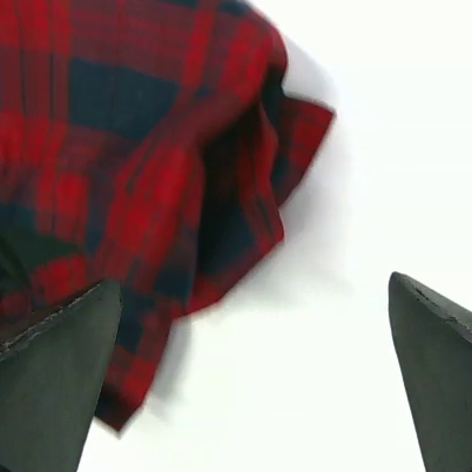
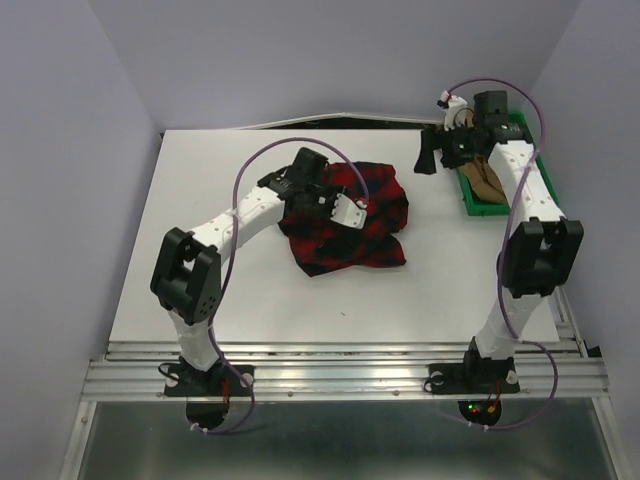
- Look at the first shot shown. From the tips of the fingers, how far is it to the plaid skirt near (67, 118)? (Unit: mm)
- 257 millimetres.
